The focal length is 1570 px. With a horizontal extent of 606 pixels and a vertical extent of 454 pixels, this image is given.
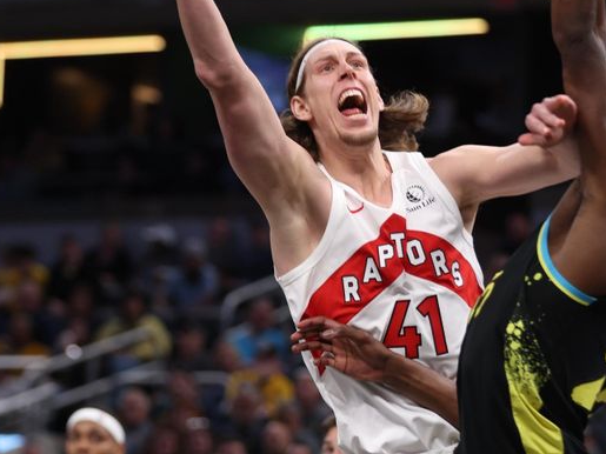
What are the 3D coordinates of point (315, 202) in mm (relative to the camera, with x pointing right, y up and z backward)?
(39, 73, -4736)

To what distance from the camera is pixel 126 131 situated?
22771 mm

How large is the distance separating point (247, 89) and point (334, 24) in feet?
55.6

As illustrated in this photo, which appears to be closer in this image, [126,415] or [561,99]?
[561,99]

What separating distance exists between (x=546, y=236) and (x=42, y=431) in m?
12.6

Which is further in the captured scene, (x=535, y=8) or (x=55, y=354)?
(x=535, y=8)

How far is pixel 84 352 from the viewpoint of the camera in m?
15.9

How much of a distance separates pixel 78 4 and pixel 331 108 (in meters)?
15.9

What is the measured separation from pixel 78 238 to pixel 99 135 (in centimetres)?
264

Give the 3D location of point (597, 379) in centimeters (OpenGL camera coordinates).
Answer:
(73, -38, -389)

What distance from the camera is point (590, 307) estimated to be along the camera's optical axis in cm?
377

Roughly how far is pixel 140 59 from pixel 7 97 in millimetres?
2293

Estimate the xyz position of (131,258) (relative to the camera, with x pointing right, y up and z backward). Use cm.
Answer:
(-204, -37, -1876)

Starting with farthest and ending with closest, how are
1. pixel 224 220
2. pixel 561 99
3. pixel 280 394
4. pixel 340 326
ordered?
pixel 224 220, pixel 280 394, pixel 340 326, pixel 561 99

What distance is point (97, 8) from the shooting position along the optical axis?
20802mm

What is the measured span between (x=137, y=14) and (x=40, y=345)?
609 cm

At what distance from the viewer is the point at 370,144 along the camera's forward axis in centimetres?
498

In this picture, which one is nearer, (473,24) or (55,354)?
(55,354)

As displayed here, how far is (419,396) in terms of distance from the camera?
457cm

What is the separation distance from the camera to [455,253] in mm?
4870

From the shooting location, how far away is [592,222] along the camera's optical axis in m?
3.65

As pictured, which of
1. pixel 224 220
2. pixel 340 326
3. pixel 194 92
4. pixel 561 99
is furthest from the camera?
pixel 194 92

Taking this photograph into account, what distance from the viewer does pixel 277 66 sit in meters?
23.1
